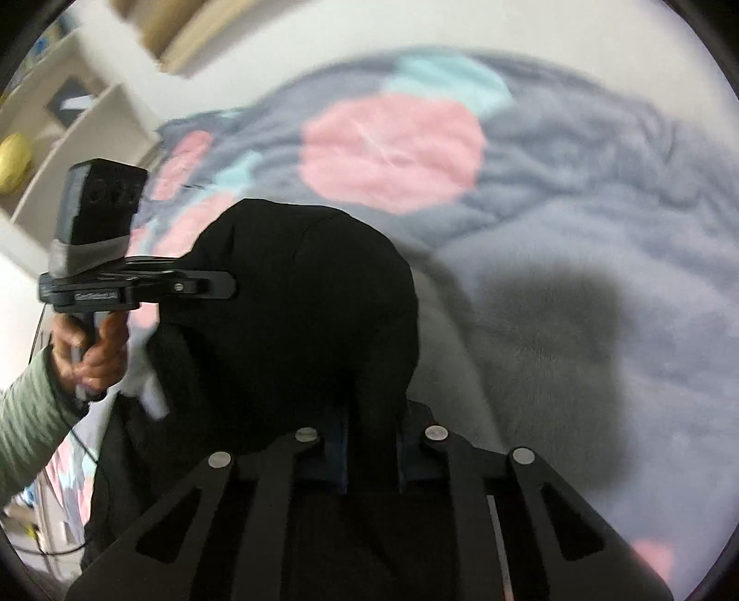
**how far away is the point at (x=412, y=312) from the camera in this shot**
12.6 cm.

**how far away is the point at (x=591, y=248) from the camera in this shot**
14.0 cm.

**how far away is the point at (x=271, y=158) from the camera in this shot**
31.5 cm.

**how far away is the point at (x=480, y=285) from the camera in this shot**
16.8 cm.

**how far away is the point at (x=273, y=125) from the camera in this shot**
35.1 cm.

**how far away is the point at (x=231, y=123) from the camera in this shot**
45.8 cm.

